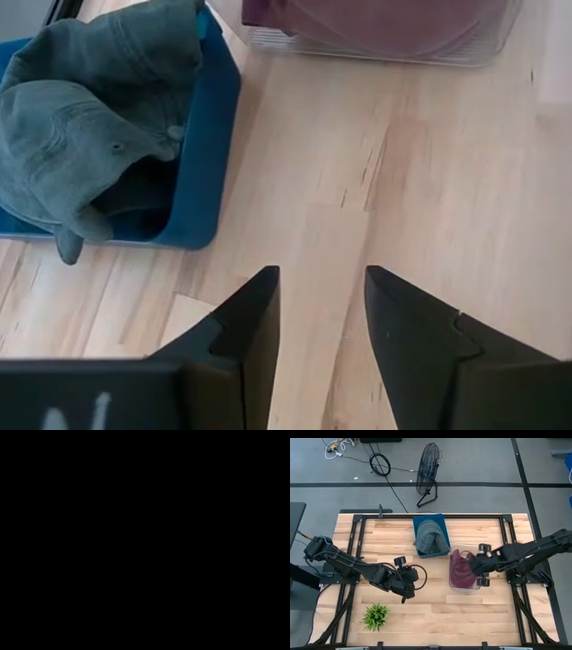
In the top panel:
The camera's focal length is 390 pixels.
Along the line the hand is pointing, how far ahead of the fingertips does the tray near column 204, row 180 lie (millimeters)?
Roughly 183 millimeters ahead of the tips.
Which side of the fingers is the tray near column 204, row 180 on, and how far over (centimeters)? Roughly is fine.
Just about 7 centimeters left.
